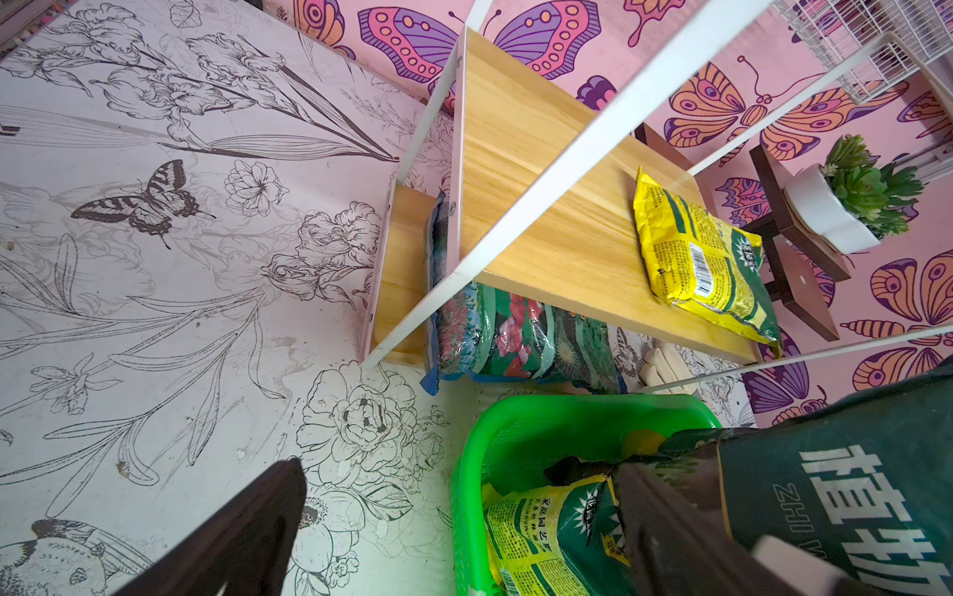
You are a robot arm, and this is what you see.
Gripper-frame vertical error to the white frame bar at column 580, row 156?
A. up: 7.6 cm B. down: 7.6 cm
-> A.
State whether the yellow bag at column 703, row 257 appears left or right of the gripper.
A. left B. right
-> B.
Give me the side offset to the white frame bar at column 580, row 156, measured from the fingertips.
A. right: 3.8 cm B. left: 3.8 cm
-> A.
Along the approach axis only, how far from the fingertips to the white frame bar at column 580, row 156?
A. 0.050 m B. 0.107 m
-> A.
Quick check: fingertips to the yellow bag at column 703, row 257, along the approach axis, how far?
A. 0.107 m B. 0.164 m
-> B.
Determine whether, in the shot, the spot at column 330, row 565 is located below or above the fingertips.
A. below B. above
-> A.
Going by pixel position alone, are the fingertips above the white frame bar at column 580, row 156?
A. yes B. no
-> B.
